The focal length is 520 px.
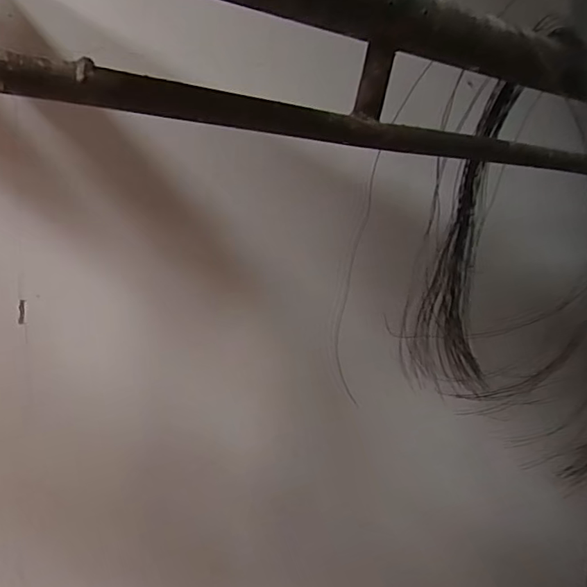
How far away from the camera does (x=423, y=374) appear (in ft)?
2.012

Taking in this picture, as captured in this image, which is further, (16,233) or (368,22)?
(16,233)

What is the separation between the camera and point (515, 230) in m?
0.701

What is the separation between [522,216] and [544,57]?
266 millimetres

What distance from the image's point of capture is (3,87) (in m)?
0.252

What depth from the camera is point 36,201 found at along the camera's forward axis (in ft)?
1.701

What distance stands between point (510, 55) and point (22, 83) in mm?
383

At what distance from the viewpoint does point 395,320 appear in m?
0.594

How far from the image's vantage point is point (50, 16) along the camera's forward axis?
495mm

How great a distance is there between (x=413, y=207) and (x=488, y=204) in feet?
0.312

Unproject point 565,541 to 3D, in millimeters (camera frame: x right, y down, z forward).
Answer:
(337, 307, 644)

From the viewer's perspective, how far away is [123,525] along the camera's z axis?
22.99 inches

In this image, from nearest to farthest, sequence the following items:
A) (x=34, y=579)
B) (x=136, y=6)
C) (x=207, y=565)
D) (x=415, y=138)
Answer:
(x=415, y=138), (x=136, y=6), (x=34, y=579), (x=207, y=565)

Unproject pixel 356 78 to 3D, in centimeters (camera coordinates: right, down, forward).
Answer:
(4.6, -15.6, 37.8)

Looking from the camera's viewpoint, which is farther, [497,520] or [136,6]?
[497,520]

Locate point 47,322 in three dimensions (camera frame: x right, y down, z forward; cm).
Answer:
(-25.1, 2.9, 53.2)

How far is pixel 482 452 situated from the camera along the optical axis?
1.938 ft

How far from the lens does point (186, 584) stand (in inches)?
25.18

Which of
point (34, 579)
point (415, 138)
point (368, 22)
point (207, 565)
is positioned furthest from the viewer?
point (207, 565)

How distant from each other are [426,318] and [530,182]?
21.4 centimetres

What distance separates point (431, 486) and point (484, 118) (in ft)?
1.541

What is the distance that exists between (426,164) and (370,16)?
0.744ft

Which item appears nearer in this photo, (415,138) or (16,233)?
(415,138)
